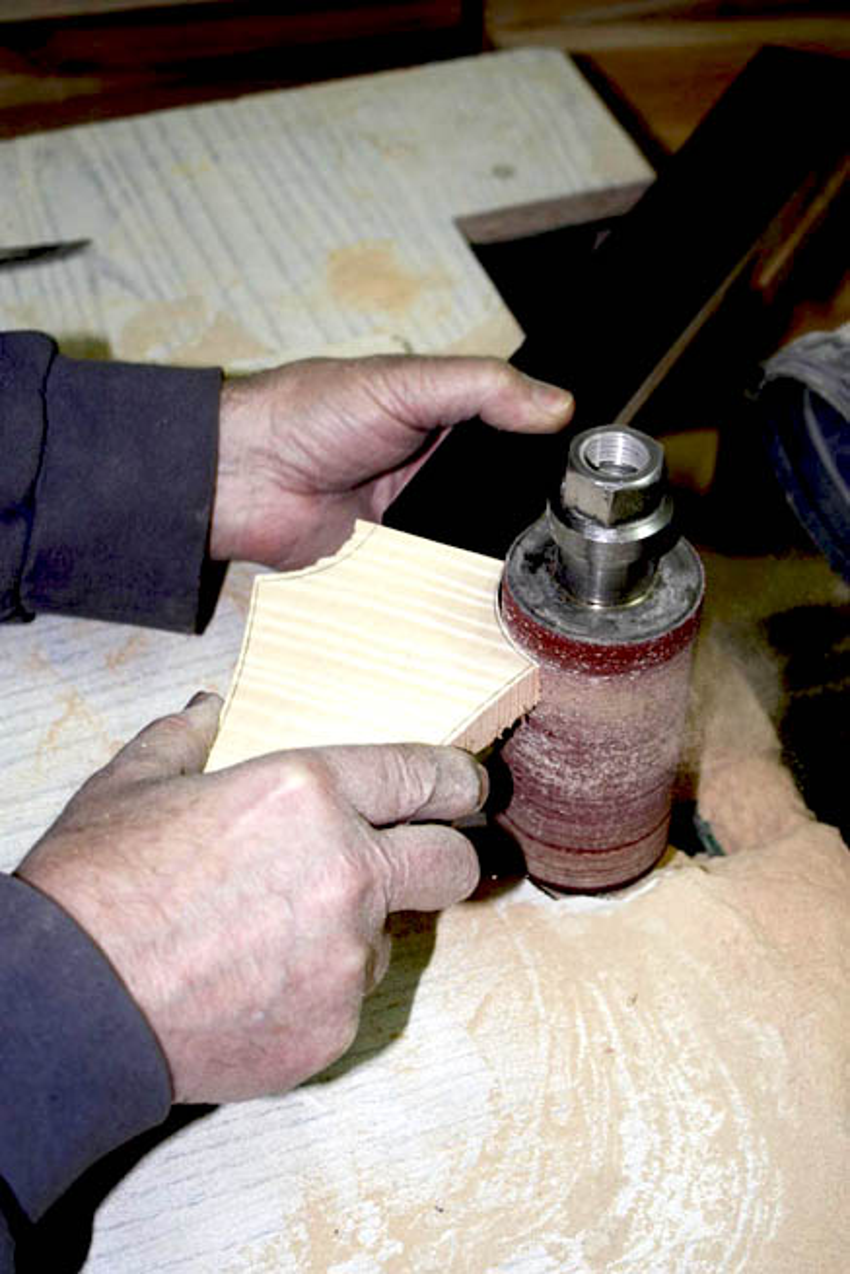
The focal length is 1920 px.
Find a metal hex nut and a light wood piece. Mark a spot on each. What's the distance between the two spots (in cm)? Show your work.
Metal hex nut: at (613, 475), depth ~ 60.3 cm
Light wood piece: at (376, 654), depth ~ 66.1 cm
Offset across the image ~ 9.5 cm
Depth offset = 66.1 - 60.3 = 5.8 cm
Straight-line distance = sqrt(offset across the image**2 + depth offset**2) = sqrt(9.5**2 + 5.8**2) = 11.1 cm
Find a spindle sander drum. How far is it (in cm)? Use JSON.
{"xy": [602, 664], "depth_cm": 61.9}
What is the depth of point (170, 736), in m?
0.665
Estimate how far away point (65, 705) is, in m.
0.787
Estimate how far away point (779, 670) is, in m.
0.874
